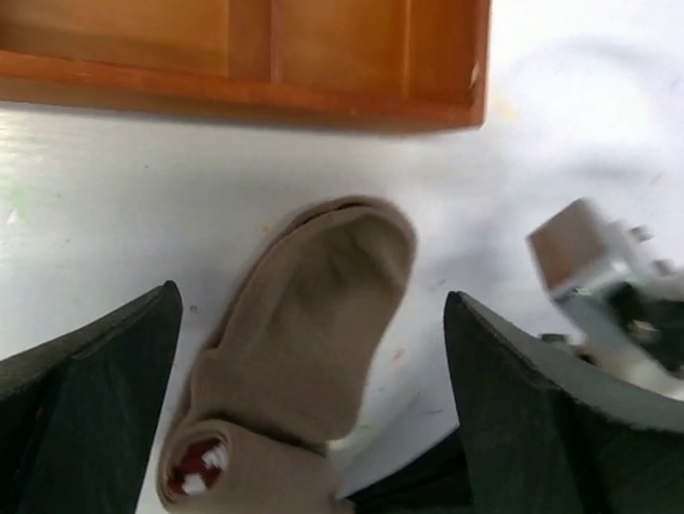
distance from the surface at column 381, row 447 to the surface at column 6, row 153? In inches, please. 8.1 in
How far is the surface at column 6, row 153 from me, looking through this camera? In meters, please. 0.172 m
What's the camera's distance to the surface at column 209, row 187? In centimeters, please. 20.7 cm
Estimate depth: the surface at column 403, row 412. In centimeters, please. 27.0 cm
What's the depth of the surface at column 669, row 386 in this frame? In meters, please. 0.156 m
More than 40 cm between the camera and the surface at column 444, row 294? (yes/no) no
